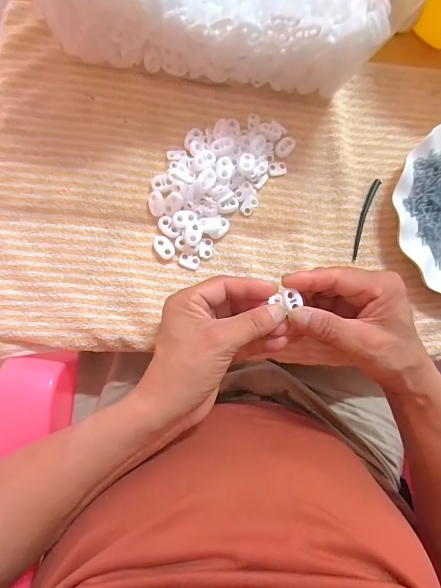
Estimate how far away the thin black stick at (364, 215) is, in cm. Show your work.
Edge pixels: (378, 179), (351, 261)
Physical span ≈ 8.8 cm
Span in pixels = √((378 - 351)² + (261 - 179)²) = 86 px
Focal length ≈ 350 px
Depth = focal length · physical span / span in pixels = 350 · 8.8 / 86 = 35.8 cm
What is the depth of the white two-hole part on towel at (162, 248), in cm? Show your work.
Edge pixels: (164, 236), (164, 260)
Physical span ≈ 2.2 cm
Span in pixels = 260 - 236 = 24 px
Depth = focal length · physical span / span in pixels = 350 · 2.2 / 24 = 32.1 cm
